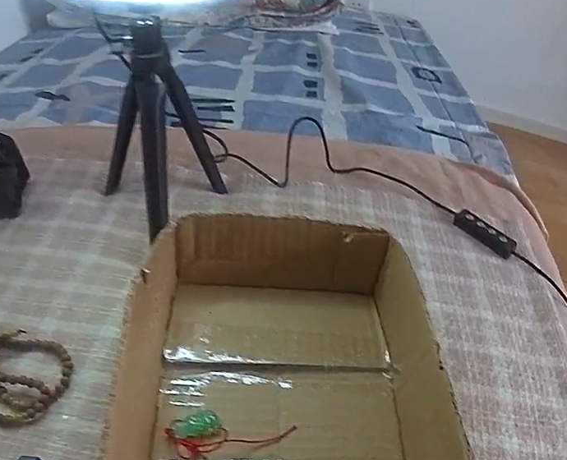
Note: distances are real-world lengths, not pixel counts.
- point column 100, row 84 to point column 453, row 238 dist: 596 mm
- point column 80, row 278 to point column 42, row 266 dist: 41 mm
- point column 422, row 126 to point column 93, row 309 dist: 566 mm
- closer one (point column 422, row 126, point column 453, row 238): point column 453, row 238
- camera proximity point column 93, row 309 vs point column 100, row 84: point column 93, row 309
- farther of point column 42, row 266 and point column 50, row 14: point column 50, row 14
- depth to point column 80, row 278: 391 mm
